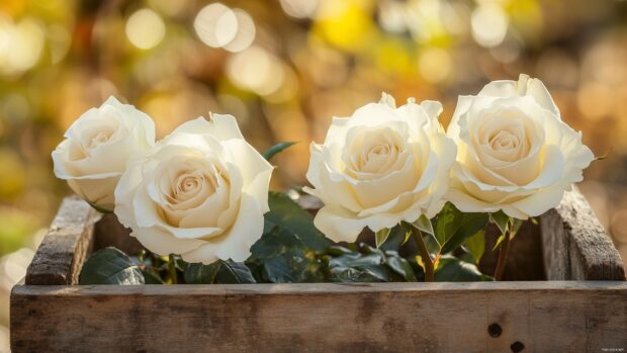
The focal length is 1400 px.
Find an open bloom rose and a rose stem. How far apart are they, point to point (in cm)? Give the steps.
Open bloom rose: at (196, 193), depth ≈ 86.3 cm
Rose stem: at (423, 253), depth ≈ 89.8 cm
Offset in the image plane ≈ 14.7 cm
Depth offset = 89.8 - 86.3 = 3.5 cm
Total distance = sqrt(offset in the image plane^2 + depth offset^2) = sqrt(14.7^2 + 3.5^2) = 15.1 cm
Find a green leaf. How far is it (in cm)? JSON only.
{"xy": [293, 221], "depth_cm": 94.3}
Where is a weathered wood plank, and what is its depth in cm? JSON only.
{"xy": [577, 243], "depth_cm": 92.6}
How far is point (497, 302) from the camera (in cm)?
85.8
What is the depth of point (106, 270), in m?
0.904
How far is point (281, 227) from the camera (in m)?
0.949
